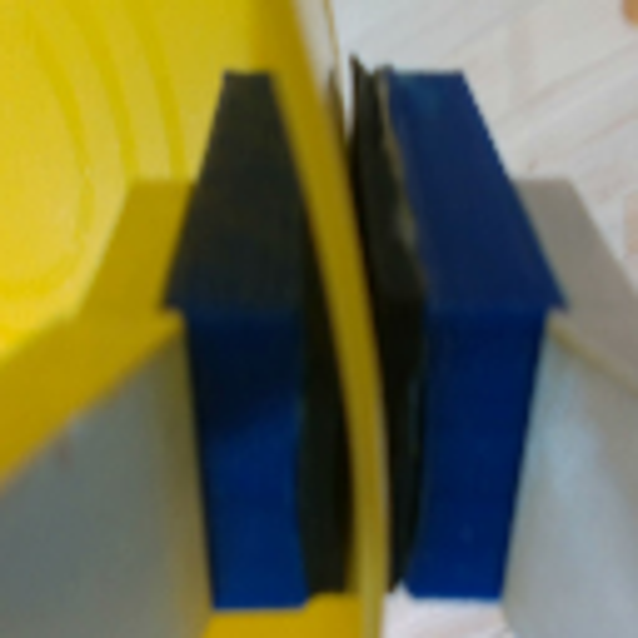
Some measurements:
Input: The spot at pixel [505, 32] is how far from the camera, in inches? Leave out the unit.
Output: 13.4
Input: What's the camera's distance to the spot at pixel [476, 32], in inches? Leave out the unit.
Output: 13.4
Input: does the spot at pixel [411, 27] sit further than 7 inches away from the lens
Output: Yep
